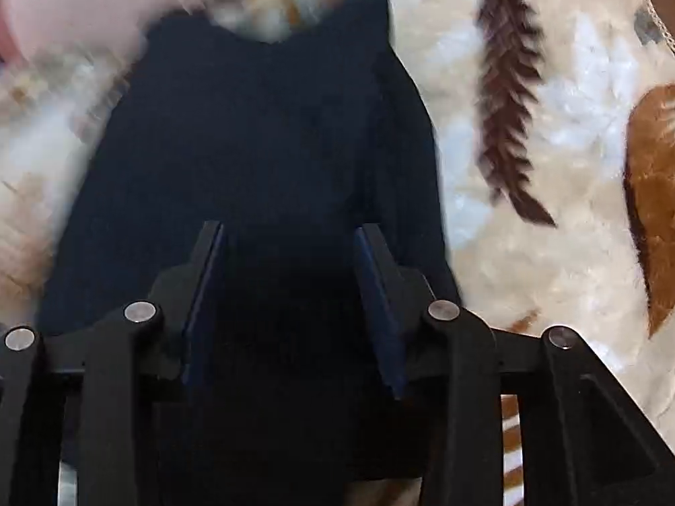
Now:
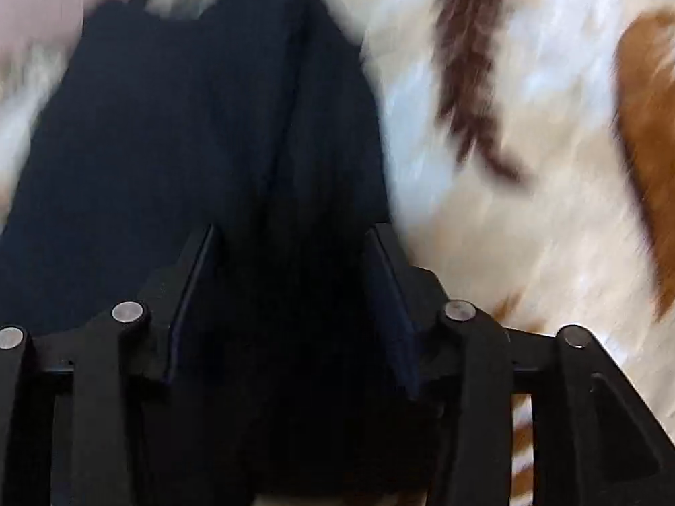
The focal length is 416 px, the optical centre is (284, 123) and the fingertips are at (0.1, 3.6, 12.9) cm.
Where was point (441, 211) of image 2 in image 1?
[477, 239]
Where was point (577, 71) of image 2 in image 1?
[596, 131]
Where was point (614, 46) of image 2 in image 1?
[629, 112]
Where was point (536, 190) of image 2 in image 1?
[556, 227]
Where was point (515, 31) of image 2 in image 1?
[548, 92]
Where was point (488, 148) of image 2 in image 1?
[519, 188]
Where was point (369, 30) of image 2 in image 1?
[421, 77]
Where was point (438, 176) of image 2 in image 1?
[477, 209]
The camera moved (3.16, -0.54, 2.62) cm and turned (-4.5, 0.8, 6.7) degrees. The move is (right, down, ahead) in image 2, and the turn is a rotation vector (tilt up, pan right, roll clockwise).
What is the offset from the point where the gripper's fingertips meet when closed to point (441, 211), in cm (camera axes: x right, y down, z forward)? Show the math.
Match in image 1: (477, 239)
Lens distortion: too large to triangulate
Depth ≈ 15.6 cm
Right of the camera ≈ 6.3 cm
Down from the camera ≈ 3.5 cm
From the fingertips = (right, down, depth) - fingertips = (6.3, 3.5, 15.6) - (0.1, 3.6, 12.9) = (6.2, -0.1, 2.7) cm
Would closing now pinch that exact spot? no
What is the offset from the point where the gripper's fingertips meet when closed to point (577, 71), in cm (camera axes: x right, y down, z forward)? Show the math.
Match in image 1: (596, 131)
Lens distortion: too large to triangulate
Depth ≈ 15.8 cm
Right of the camera ≈ 13.7 cm
Down from the camera ≈ -2.4 cm
From the fingertips = (right, down, depth) - fingertips = (13.7, -2.4, 15.8) - (0.1, 3.6, 12.9) = (13.6, -6.0, 2.9) cm
Would closing now pinch that exact spot? no
